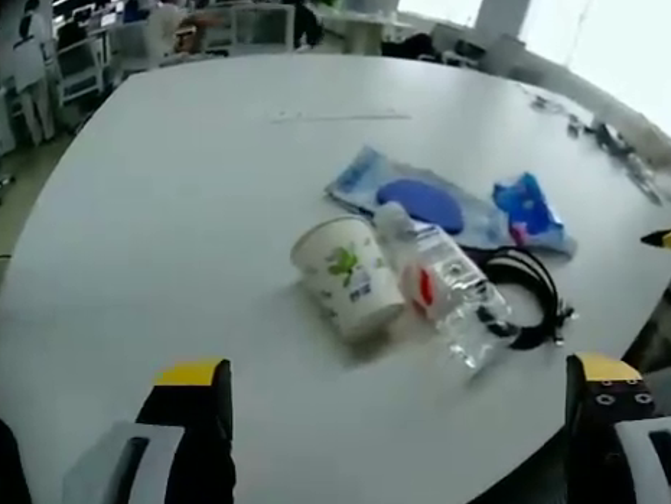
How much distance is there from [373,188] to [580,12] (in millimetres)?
2688

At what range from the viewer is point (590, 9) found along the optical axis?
1.134m

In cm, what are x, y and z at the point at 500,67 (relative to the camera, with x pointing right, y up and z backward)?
(113.5, 133.6, -167.2)

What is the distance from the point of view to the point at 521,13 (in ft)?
5.775

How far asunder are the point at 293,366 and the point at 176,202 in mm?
246

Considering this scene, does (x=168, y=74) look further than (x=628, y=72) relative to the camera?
No

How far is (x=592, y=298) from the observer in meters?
0.281

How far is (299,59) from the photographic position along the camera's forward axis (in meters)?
0.844

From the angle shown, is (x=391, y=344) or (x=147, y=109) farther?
(x=147, y=109)

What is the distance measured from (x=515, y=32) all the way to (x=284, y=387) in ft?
10.406

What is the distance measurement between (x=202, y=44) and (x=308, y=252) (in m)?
3.115

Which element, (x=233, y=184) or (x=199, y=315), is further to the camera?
(x=233, y=184)

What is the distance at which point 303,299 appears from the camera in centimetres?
26.7

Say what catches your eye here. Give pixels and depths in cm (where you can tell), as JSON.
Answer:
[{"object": "paper cup", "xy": [347, 276], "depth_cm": 21.8}, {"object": "blue disc", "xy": [414, 197], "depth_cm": 36.0}, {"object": "clear plastic bottle", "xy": [446, 288]}, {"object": "blue packet", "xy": [527, 213], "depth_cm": 35.9}, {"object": "coiled black cable", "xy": [528, 288]}, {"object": "white worktop", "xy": [186, 194], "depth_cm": 35.0}]

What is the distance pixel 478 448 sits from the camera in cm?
17.9

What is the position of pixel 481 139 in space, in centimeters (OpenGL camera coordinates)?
(29.6, 23.3, -55.0)

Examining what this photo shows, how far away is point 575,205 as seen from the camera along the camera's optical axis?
425 millimetres

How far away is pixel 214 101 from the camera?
55.9 centimetres
